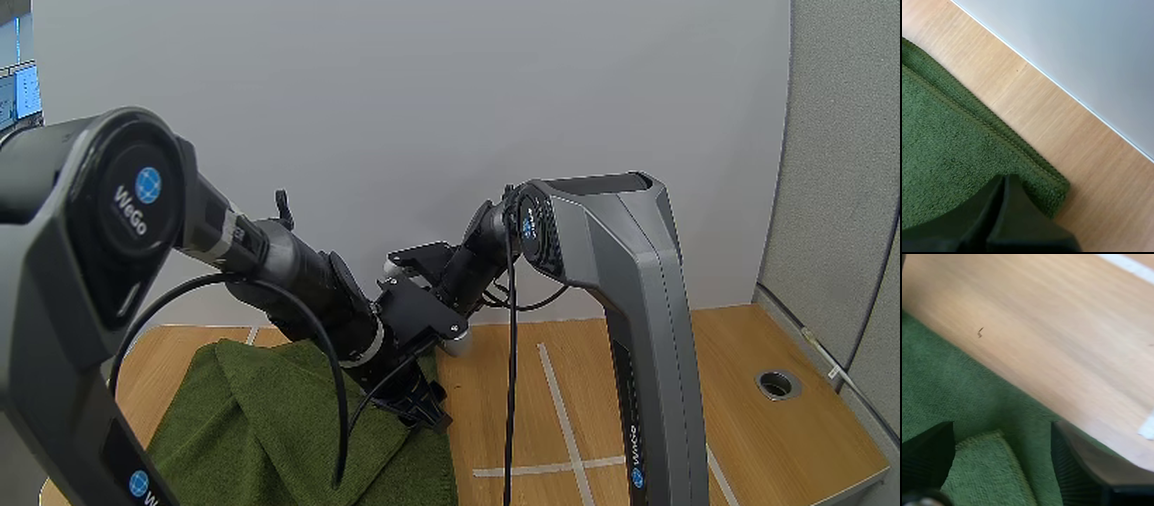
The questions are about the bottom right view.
(1) What's the camera depth reading for pixel (1001,457)?
A: 0.952 meters B: 0.147 meters C: 0.274 meters D: 0.511 meters
Solution: B
(2) What's the camera depth reading for the towel at (915,386)?
A: 0.017 meters B: 0.168 meters C: 0.036 meters D: 0.078 meters
Solution: B
(3) What's the camera depth reading for pixel (928,381)?
A: 0.332 meters B: 0.168 meters C: 0.654 meters
Solution: B
